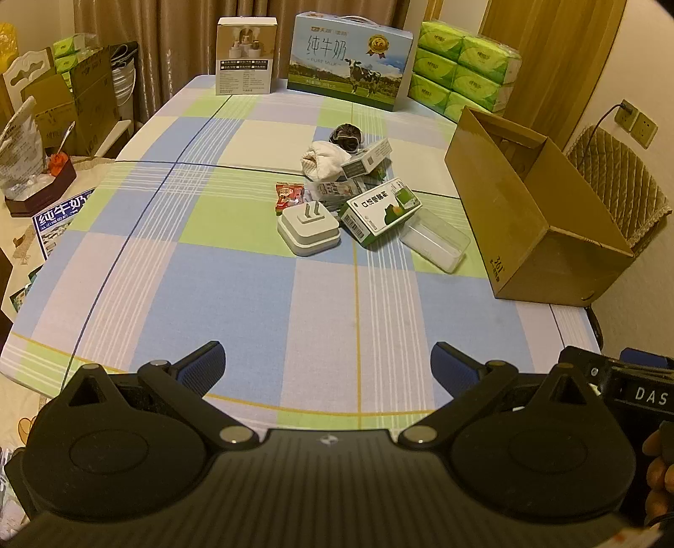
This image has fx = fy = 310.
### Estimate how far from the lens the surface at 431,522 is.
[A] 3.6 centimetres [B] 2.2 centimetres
[A] 3.6 centimetres

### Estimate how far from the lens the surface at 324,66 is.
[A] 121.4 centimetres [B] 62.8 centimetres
[B] 62.8 centimetres

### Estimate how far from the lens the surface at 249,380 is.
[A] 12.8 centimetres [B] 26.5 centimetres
[B] 26.5 centimetres

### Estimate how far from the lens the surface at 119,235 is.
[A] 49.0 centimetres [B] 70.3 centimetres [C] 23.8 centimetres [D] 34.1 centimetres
[D] 34.1 centimetres

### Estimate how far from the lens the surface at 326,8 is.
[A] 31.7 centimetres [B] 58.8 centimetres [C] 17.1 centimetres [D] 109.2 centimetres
[D] 109.2 centimetres

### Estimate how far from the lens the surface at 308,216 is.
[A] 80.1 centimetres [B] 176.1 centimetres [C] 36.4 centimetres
[C] 36.4 centimetres

